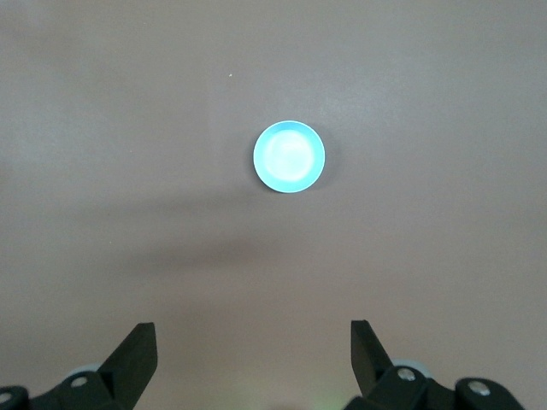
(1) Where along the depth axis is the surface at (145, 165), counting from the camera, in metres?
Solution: 0.605
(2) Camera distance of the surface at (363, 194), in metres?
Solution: 0.610
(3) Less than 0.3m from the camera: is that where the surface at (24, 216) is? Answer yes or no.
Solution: No.
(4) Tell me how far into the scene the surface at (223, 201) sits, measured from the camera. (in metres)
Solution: 0.615
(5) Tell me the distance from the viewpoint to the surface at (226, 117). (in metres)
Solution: 0.589
